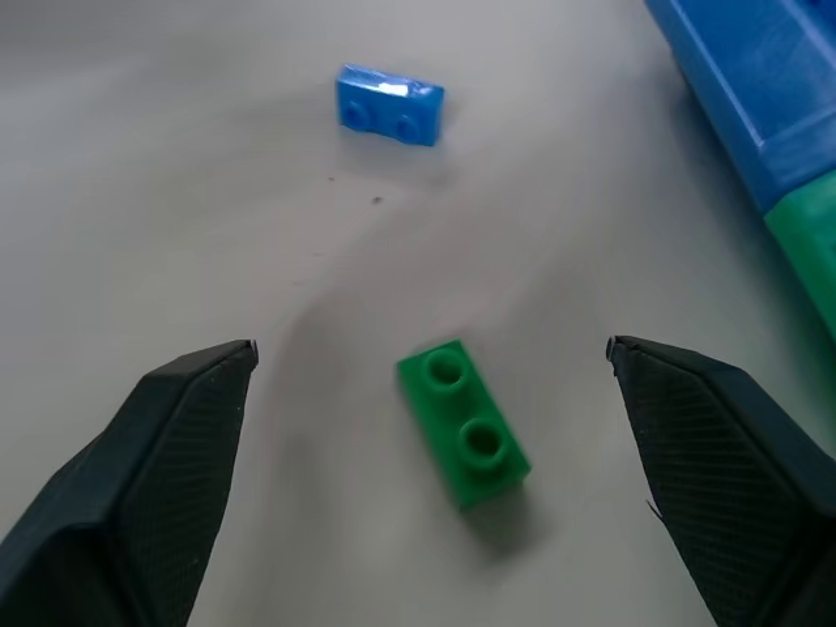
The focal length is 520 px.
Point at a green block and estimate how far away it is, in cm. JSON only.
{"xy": [480, 457], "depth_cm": 9.9}
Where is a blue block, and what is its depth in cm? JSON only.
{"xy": [382, 103], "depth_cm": 15.1}
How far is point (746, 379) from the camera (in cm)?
7.2
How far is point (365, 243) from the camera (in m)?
0.136
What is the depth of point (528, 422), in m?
0.106
